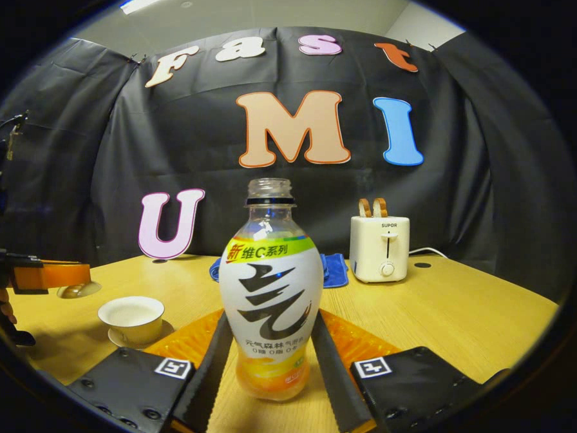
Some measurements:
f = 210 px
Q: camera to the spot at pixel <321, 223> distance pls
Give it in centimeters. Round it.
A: About 69 centimeters
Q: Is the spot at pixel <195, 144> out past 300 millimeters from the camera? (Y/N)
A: Y
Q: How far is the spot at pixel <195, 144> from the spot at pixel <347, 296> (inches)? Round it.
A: About 29 inches
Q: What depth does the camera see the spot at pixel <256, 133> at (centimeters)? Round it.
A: About 65 centimeters
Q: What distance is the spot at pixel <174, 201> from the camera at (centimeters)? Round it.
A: About 70 centimeters
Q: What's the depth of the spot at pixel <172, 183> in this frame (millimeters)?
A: About 697 millimeters
